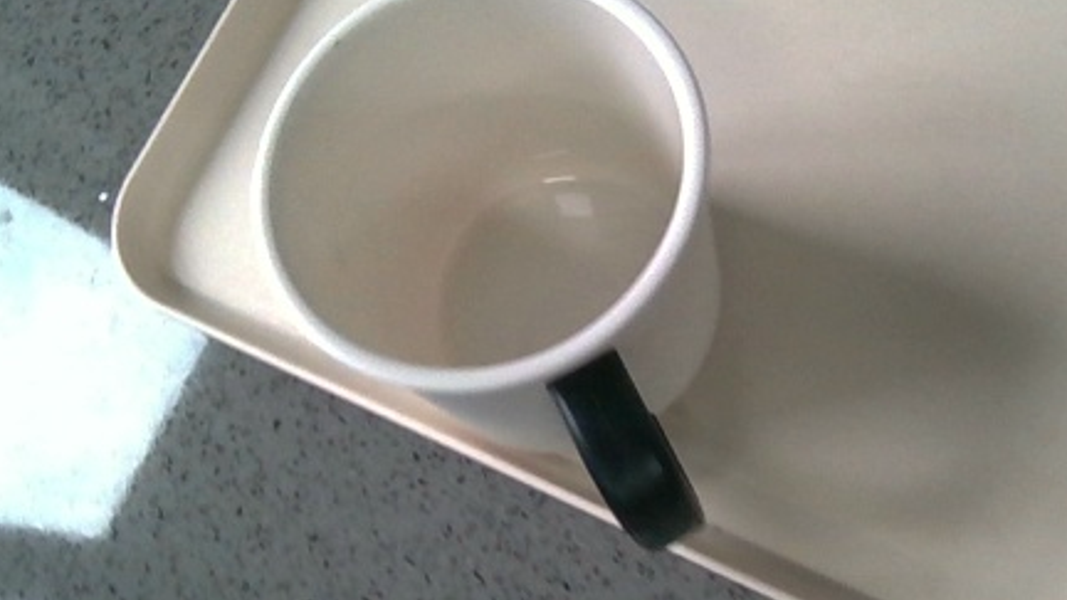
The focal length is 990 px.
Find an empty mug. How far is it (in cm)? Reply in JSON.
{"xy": [487, 183], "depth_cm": 27.8}
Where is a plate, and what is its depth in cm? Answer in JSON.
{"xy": [1026, 183], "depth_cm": 27.2}
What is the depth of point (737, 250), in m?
0.280
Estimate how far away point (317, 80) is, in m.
0.210
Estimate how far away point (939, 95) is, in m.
0.283
